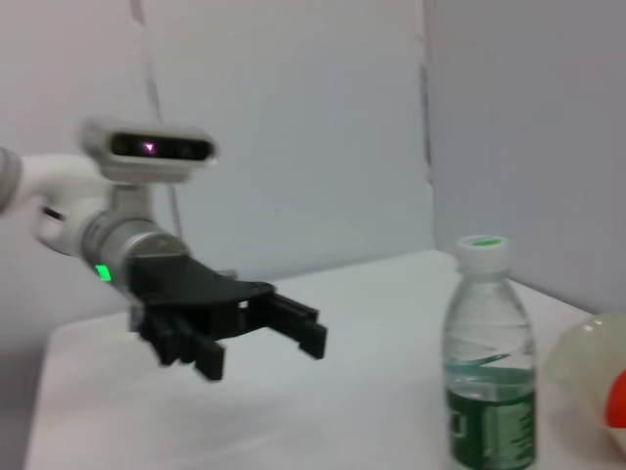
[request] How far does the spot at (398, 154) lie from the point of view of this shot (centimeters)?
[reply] 96.8 cm
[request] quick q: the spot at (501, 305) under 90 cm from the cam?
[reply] Yes
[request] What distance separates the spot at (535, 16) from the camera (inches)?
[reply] 27.6 in
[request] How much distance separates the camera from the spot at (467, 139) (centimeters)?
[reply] 87.7 cm
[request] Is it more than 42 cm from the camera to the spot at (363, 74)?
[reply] Yes
